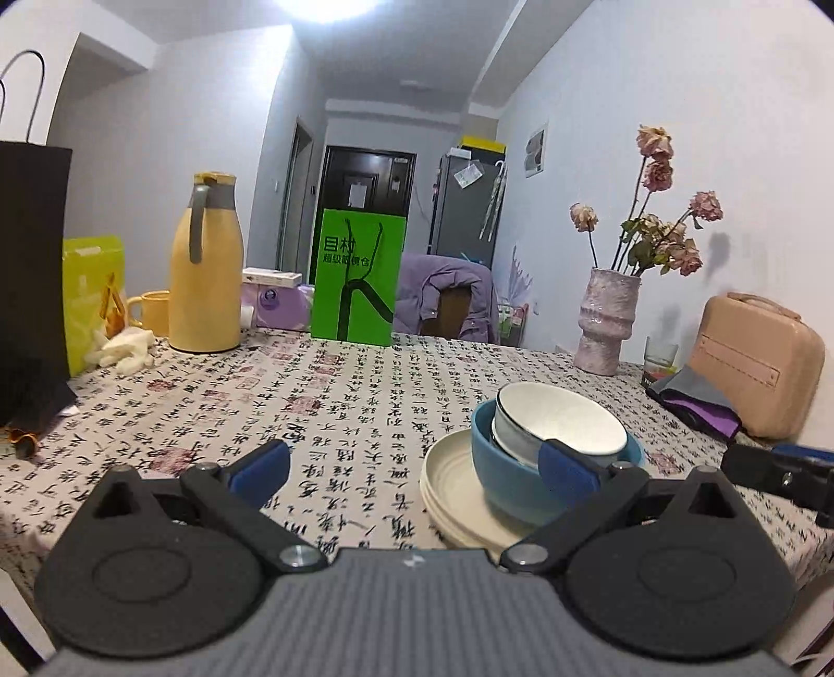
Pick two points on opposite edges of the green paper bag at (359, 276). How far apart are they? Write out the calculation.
Real size ≈ 17.3 cm
Opposite edges: (316, 272), (396, 281)
Size in the image = √((396 − 316)² + (281 − 272)²) = 81 px
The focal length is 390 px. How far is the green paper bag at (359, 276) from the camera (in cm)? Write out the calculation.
Depth = focal length × real size ÷ size in the image = 390 × 17.3 ÷ 81 = 83.3 cm
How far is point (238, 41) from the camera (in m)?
2.319
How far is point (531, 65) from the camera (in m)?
2.477
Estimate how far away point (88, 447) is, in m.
0.295
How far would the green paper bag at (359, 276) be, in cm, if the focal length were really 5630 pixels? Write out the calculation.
Depth = focal length × real size ÷ size in the image = 5630 × 17.3 ÷ 81 = 1202.5 cm
